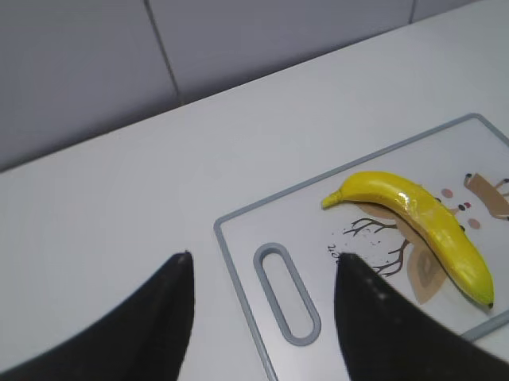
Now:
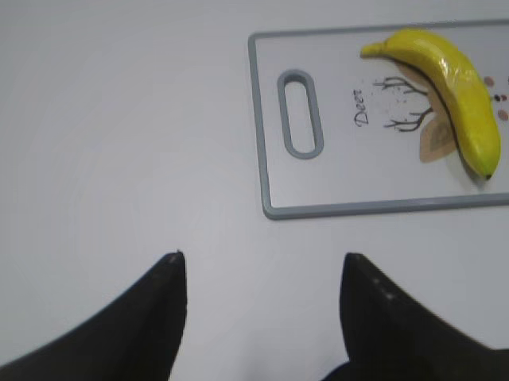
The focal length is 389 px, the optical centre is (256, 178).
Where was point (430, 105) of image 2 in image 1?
[404, 237]
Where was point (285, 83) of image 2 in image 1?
[261, 260]
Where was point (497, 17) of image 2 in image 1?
[427, 124]
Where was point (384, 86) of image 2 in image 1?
[354, 232]
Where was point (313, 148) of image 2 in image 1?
[312, 327]
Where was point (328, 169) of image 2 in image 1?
[335, 346]
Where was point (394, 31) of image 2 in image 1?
[341, 171]
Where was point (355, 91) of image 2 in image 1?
[330, 247]
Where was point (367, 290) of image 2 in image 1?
on the gripper
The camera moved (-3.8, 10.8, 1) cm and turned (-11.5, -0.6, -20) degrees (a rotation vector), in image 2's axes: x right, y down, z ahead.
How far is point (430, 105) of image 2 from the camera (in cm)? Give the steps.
Match in image 1: (404, 237)
Lens distortion: small
Corrected for the turn = (404, 237) rotated by (11.5, 0.6, 20) degrees = (390, 207)
Shift in y = 207 − 105 = 102 px
Pixels from centre = 207 − 178 = 29 px
Depth = (focal length × move down − pixels from centre × move ahead) / shift = (389 × 10.8 − 29 × 1) / 102 = (4201.2 − 29) / 102 = 4172.2 / 102 = 40.9 cm
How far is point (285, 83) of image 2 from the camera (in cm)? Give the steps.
Match in image 1: (261, 260)
Lens distortion: small
Corrected for the turn = (261, 260) rotated by (11.5, 0.6, 20) degrees = (250, 180)
Shift in y = 180 − 83 = 97 px
Pixels from centre = 180 − 178 = 2 px
Depth = (focal length × move down − pixels from centre × move ahead) / shift = (389 × 10.8 − 2 × 1) / 97 = (4201.2 − 2) / 97 = 4199.2 / 97 = 43.3 cm
